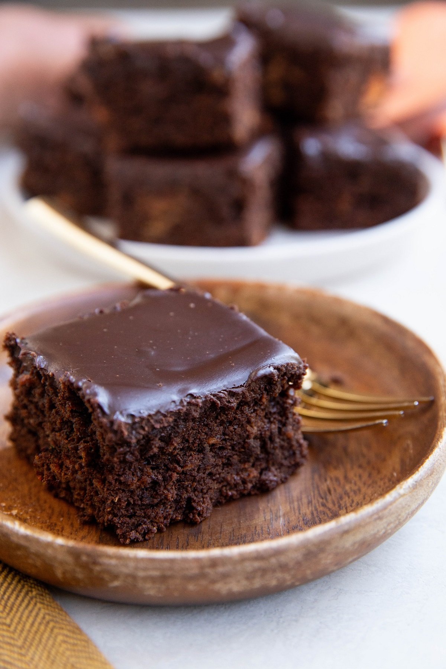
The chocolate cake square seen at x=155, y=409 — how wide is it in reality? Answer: 6.3 centimetres
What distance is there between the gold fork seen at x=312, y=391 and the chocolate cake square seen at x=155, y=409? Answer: 7.4 centimetres
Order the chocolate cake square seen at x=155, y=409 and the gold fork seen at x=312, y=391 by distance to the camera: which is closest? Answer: The chocolate cake square
